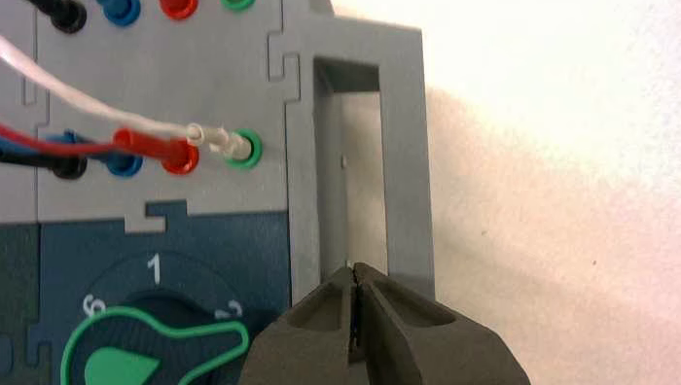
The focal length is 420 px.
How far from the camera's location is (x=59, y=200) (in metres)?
0.153

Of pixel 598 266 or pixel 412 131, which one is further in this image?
pixel 598 266

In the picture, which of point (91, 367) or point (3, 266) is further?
point (3, 266)

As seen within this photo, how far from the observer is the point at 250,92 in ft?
0.475

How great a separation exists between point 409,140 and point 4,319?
0.166 metres

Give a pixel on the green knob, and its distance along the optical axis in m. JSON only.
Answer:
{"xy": [130, 370], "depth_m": 0.122}

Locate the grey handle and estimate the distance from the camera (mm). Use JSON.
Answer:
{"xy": [405, 148], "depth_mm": 137}

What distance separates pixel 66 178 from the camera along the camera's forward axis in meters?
0.151

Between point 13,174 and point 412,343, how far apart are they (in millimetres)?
165

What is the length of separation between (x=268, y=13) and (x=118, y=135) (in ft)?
0.219

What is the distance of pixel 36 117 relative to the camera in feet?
0.515

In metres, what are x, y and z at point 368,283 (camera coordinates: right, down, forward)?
(0.008, 0.026, 0.117)

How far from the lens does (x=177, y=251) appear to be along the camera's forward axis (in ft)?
0.476

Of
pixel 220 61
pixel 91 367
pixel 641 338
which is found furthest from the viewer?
pixel 641 338

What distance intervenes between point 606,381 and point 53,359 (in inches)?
9.68

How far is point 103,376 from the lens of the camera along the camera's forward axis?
123 millimetres

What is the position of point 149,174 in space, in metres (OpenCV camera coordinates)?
(-0.069, -0.007, 0.149)

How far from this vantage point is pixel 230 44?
14.7cm

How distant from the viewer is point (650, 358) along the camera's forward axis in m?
0.200
